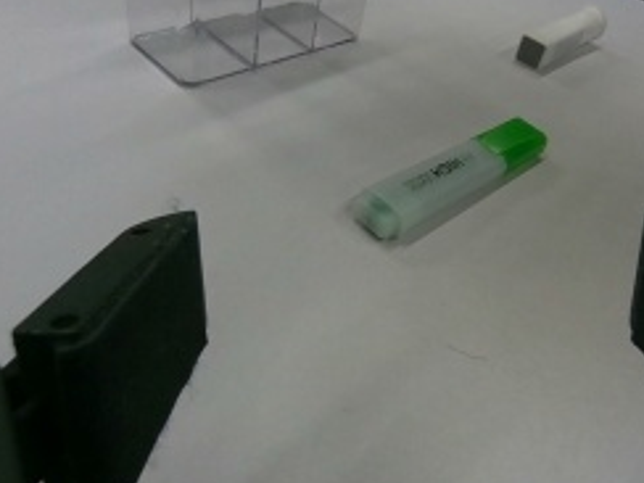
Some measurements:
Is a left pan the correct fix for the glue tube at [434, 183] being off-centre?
No
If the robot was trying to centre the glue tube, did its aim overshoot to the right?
No
